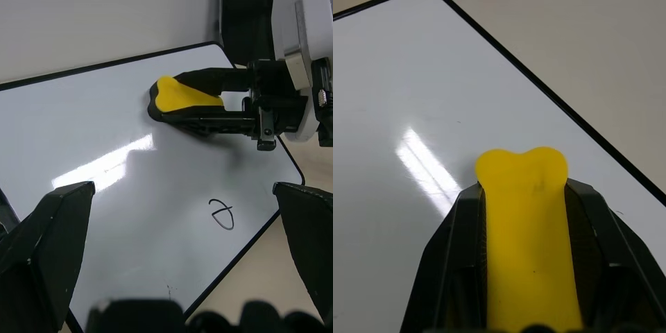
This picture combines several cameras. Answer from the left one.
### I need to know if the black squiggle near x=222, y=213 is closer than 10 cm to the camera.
No.

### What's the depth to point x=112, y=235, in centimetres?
About 18.2 cm.

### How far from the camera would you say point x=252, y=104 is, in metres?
About 0.215 m.

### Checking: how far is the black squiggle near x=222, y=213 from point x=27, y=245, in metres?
About 0.194 m.

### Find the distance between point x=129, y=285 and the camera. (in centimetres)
About 17.6 cm.

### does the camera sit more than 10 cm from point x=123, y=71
Yes.

